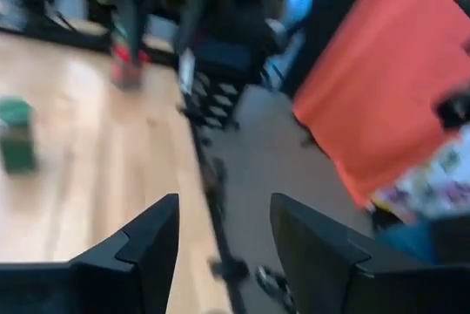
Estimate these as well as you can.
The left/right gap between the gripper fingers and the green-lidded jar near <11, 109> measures 10in left.
